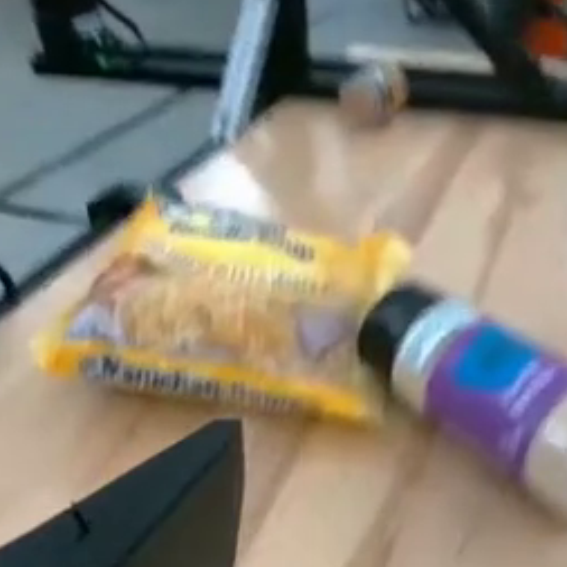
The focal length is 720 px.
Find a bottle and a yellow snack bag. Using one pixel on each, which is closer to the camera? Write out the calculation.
Bottle: pixel (494, 391), depth ≈ 25.7 cm
Yellow snack bag: pixel (222, 305), depth ≈ 30.2 cm
Comparison: 25.7 < 30.2
Closer: bottle
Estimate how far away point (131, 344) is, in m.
0.298
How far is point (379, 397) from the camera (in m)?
0.303
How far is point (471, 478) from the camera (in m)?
0.276
